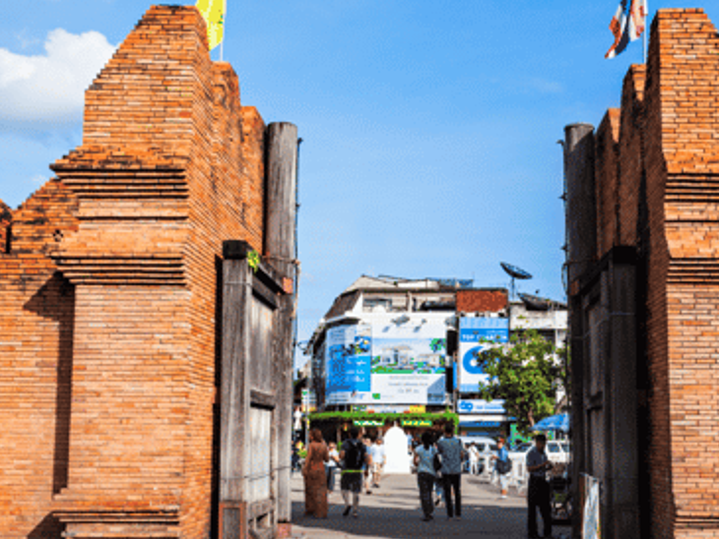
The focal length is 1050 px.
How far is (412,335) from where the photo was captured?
65198 millimetres

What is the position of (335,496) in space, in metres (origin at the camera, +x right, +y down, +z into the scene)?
(-0.55, 5.44, 25.43)

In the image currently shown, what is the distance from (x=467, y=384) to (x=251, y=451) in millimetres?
52229

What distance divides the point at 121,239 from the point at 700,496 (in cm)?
614

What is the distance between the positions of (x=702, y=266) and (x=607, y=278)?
1.50 m

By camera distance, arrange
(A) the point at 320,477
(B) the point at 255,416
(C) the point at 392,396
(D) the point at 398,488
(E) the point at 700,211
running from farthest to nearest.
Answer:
(C) the point at 392,396 → (D) the point at 398,488 → (A) the point at 320,477 → (B) the point at 255,416 → (E) the point at 700,211

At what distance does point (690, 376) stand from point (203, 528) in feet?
17.6

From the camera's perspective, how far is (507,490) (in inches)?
1107

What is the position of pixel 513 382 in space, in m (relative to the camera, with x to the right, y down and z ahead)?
(7.26, 5.33, 49.35)

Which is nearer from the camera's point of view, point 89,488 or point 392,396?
point 89,488

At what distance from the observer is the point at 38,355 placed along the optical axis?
11330 millimetres

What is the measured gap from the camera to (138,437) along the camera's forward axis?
34.1ft

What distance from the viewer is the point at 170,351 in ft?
34.5

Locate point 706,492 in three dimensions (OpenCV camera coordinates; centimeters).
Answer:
(328, 211, 982)

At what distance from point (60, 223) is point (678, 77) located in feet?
22.2

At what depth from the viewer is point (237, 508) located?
1162 centimetres

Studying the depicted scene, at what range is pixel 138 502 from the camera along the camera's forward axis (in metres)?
10.2

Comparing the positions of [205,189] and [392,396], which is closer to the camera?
[205,189]

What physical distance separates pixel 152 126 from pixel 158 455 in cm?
326

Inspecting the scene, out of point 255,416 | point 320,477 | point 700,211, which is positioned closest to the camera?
point 700,211

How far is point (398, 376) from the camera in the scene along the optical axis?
64263 mm

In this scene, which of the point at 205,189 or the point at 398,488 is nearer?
the point at 205,189

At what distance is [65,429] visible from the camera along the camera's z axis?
11.2m
